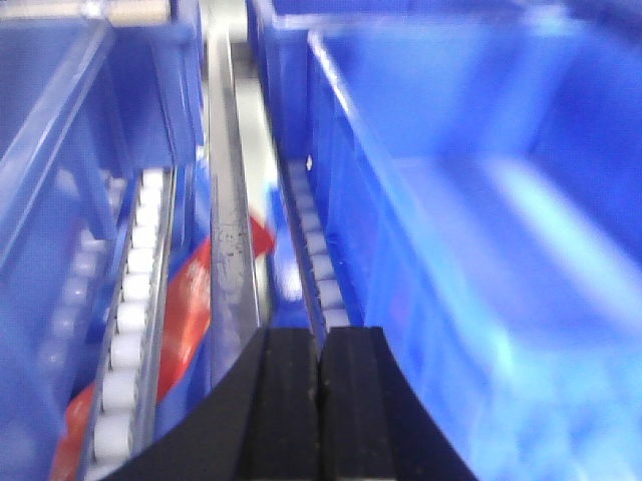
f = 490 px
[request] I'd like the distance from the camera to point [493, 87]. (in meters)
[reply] 0.551 m.
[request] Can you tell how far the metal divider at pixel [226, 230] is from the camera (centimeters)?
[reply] 48.8 cm.
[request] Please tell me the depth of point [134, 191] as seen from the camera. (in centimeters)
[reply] 54.7 cm.
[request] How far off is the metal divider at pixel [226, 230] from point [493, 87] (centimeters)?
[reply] 33.2 cm.
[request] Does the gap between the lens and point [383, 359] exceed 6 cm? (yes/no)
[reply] Yes.
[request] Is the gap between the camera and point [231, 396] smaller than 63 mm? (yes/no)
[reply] No.
